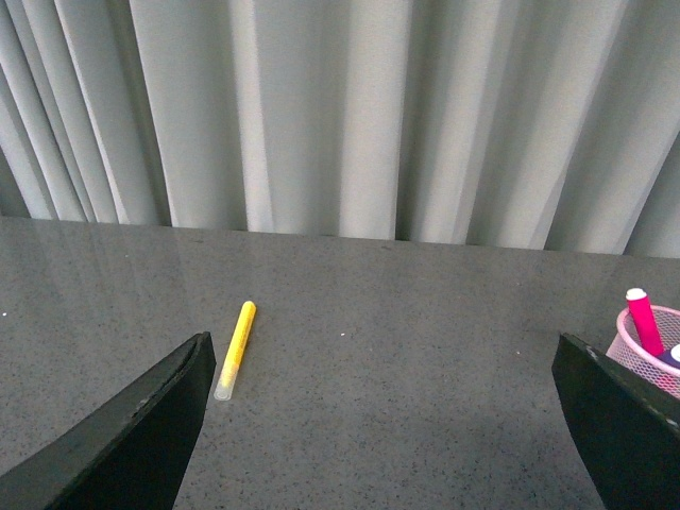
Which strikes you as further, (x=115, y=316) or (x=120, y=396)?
(x=115, y=316)

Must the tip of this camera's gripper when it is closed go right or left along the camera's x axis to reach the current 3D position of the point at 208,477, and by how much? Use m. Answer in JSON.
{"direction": "left", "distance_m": 0.111}

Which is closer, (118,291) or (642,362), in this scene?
(642,362)

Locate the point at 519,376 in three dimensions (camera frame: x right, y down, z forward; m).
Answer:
(0.184, 0.119, 0.435)

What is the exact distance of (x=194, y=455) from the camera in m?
0.343

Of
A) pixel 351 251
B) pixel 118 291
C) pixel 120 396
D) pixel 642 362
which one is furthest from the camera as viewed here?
pixel 351 251

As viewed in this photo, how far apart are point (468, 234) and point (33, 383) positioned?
0.606 metres

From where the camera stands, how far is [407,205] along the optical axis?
67.4 cm

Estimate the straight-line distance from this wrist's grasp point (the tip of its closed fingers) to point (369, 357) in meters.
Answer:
0.356

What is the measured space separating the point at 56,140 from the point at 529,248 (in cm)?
72.5

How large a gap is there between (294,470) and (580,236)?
0.573 m

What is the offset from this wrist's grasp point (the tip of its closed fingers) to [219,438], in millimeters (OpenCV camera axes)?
(-111, 129, 256)

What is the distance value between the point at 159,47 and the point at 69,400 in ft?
1.350

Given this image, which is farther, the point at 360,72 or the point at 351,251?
the point at 351,251

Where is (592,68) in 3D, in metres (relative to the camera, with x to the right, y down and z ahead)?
(0.312, -0.238, 0.519)

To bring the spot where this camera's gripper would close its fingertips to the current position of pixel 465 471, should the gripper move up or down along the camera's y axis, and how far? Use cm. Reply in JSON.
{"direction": "down", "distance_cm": 15.0}

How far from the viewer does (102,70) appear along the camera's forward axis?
1.779ft

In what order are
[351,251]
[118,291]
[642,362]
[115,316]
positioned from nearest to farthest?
1. [642,362]
2. [115,316]
3. [118,291]
4. [351,251]

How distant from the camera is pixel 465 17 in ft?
1.654

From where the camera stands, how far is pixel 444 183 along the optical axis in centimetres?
61.7

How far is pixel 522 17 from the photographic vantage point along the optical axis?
523 mm

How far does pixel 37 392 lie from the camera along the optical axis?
0.391 meters

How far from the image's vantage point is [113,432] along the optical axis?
0.066 m

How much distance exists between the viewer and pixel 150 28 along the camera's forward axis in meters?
0.500

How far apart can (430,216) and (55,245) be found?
55.9 cm

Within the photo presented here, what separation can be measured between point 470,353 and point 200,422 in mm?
411

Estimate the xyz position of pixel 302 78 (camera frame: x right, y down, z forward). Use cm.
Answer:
(-4.9, -24.1, 55.7)
